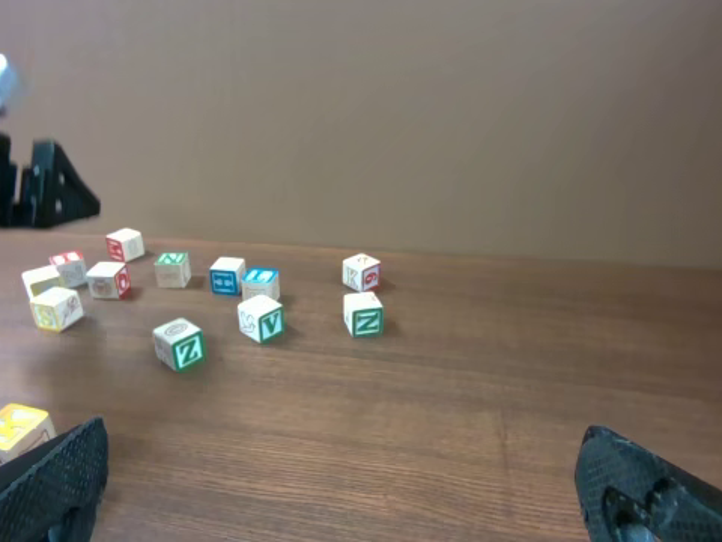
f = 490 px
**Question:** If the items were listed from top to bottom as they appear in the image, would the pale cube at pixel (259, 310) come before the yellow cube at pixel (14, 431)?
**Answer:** Yes.

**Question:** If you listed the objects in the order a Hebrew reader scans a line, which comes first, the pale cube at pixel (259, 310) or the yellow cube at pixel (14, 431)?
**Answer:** The pale cube.

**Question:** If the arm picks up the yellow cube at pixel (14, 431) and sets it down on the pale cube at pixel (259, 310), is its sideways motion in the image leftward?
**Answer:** No.

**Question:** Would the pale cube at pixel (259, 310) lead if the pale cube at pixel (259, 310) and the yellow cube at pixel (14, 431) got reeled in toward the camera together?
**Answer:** No.

